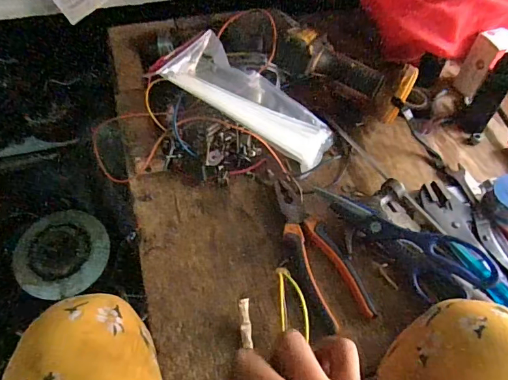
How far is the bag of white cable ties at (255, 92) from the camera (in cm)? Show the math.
Opposite edges: (181, 50), (328, 149)
Physical size across the line of sight ≈ 23.1 cm
Apparent size = √((328 − 181)² + (149 − 50)²) = 177 px
Focal length ≈ 410 px
Distance = focal length × physical size / apparent size = 410 × 23.1 / 177 = 53.5 cm
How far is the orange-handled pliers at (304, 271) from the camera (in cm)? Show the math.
Opposite edges: (282, 179), (335, 333)
Physical size across the line of sight ≈ 18.6 cm
Apparent size = √((335 − 282)² + (333 − 179)²) = 163 px
Distance = focal length × physical size / apparent size = 410 × 18.6 / 163 = 46.8 cm
